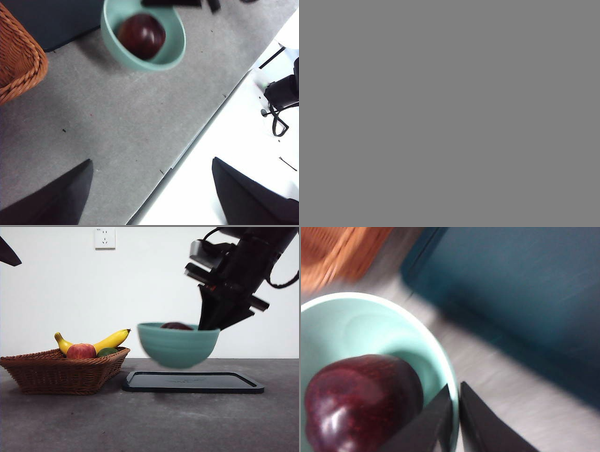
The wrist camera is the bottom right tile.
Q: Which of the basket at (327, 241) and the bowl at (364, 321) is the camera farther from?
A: the basket
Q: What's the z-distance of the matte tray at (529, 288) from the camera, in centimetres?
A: about 21.5 cm
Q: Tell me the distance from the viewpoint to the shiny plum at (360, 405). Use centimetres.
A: about 11.4 cm
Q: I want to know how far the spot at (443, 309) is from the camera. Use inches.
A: about 9.2 in
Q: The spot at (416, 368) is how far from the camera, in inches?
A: about 6.6 in
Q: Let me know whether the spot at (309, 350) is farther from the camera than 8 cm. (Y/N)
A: Y
